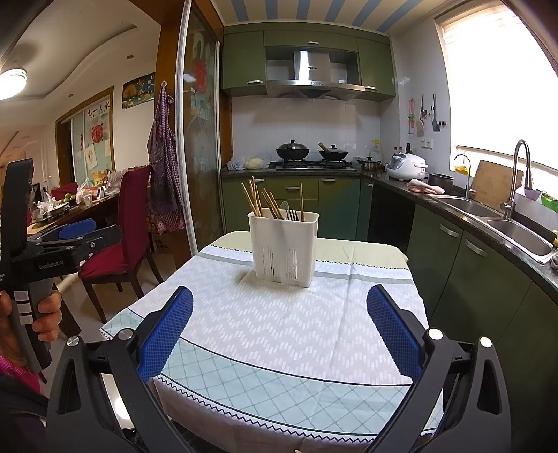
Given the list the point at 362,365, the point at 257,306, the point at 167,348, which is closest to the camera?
the point at 167,348

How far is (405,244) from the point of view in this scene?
3.721ft

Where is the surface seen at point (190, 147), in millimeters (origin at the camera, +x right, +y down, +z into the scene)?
(-559, -534, 1238)

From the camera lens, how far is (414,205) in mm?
1023

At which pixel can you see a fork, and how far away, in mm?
(291, 213), 472 mm

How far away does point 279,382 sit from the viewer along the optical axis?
10.01 inches

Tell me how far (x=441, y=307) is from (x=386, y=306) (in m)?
1.035

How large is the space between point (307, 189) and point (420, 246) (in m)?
1.137

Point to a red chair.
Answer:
[125,242]

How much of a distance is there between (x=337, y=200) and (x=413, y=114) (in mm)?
1190

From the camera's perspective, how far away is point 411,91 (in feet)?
4.759

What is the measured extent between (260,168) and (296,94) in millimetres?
921

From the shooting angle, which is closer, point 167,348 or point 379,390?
point 167,348

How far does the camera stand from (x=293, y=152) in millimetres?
1914

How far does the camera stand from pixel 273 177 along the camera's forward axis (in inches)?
73.24

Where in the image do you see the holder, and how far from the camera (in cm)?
(284,249), 44.6 cm

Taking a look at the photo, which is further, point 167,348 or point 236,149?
point 236,149

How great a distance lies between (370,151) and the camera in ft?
7.284

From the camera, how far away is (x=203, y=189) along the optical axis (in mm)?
1514

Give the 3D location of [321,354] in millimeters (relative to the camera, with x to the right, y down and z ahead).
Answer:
(71, 200, 299)

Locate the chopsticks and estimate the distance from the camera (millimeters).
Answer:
(272, 204), 421 millimeters
